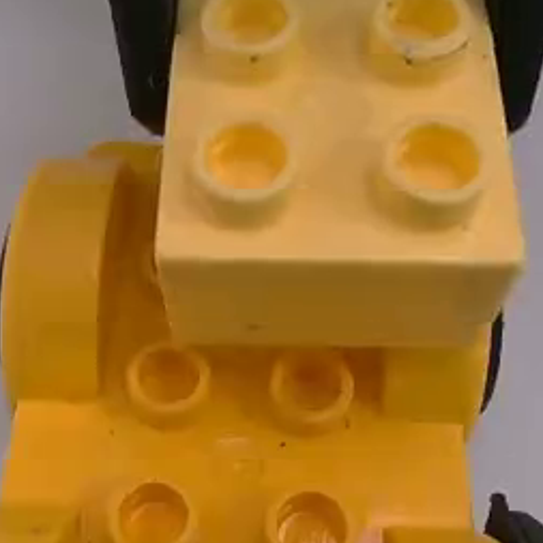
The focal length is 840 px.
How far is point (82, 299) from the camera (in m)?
0.093
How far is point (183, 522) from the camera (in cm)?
8.7
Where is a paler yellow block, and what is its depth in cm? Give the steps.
Pixel: (340, 211)
Endpoints: (164, 155), (507, 155)
Size in the image = 507 - 164 = 343 px
Physical size ≈ 3.1 cm
Depth = focal length · physical size / size in the image = 840 · 3.1 / 343 = 7.6 cm
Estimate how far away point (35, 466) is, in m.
0.092
